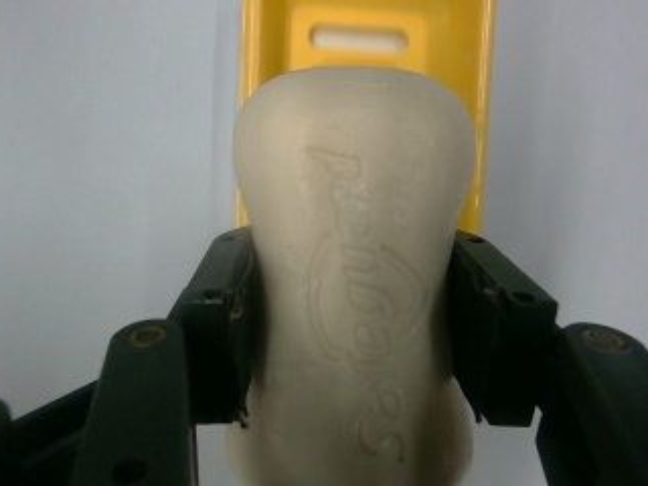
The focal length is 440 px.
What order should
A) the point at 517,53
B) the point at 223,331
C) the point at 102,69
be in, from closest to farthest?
the point at 223,331
the point at 102,69
the point at 517,53

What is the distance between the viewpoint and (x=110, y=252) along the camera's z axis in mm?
189

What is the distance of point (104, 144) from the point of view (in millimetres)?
185

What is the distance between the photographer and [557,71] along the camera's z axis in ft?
0.675

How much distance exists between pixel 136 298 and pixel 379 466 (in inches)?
6.05

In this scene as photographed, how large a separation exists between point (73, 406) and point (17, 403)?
17.2cm

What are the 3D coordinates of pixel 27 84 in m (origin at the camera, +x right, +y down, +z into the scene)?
(-0.126, -0.067, 0.179)

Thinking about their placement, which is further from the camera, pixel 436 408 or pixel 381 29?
pixel 381 29

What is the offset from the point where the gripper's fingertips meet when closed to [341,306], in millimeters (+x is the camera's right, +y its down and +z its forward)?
(-1, 4, -43)

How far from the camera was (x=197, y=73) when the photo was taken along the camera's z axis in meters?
0.187

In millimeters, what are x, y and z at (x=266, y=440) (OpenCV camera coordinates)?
(-10, 34, 75)

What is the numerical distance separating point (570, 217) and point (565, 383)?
0.563 feet

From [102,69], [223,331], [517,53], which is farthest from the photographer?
[517,53]

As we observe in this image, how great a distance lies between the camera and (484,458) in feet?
0.716

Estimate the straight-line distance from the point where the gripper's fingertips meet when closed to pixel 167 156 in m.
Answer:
0.113

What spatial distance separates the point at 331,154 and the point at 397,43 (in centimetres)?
13.8

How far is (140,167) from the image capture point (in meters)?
0.188

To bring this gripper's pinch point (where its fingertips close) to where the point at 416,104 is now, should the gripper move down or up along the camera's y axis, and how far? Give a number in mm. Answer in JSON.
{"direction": "up", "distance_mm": 29}

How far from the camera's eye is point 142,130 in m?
0.186

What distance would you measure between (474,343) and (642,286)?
7.64 inches

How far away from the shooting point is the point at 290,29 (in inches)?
6.95

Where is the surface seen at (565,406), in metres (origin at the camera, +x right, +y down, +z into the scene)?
(0.035, 0.024, 0.065)

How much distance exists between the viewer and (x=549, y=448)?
2.74 inches

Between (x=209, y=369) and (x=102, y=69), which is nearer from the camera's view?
(x=209, y=369)

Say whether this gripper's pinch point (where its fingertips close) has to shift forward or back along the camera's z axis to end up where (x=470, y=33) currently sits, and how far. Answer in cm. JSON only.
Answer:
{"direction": "forward", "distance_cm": 5.5}

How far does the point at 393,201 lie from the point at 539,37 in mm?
181

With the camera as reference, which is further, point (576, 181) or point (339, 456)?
point (576, 181)
